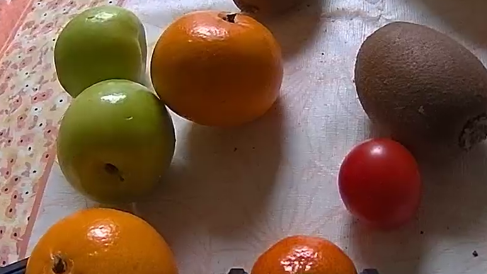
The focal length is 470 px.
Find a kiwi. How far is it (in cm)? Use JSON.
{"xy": [420, 84], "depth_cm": 16.5}
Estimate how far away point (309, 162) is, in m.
0.198
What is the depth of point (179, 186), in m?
0.207
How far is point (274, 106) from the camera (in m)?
0.217
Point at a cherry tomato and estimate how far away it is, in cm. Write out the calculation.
Location: (378, 176)
Edges: (379, 138), (379, 227)
Apparent size = 227 − 138 = 89 px
True size ≈ 3.2 cm
Distance = focal length × true size ÷ apparent size = 470 × 3.2 ÷ 89 = 16.9 cm
